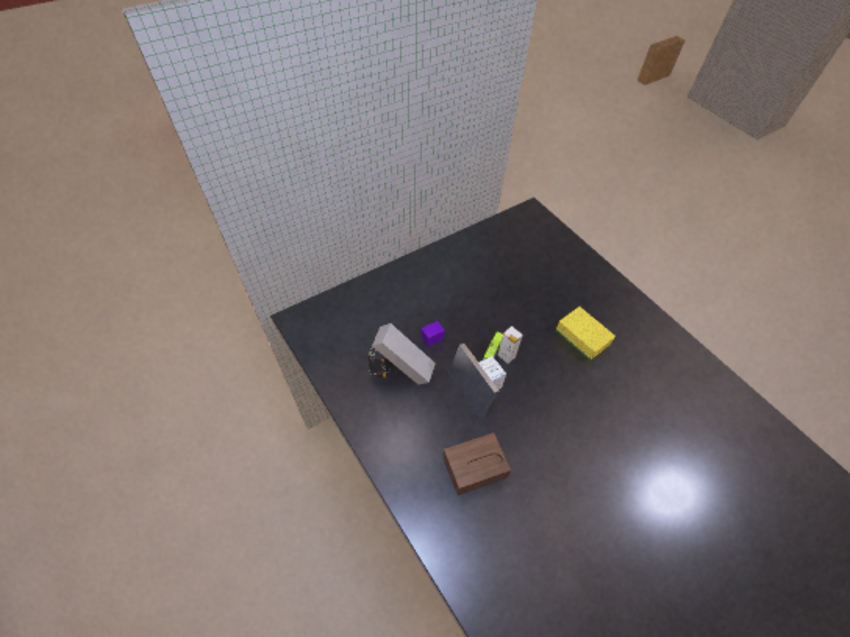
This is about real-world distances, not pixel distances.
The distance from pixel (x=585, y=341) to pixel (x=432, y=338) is 30.7 centimeters.
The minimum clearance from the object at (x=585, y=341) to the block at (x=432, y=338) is 23.9 centimeters.
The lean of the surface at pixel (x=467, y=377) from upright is 13°.
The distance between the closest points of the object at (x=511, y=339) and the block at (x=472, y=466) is 17.4 centimeters.
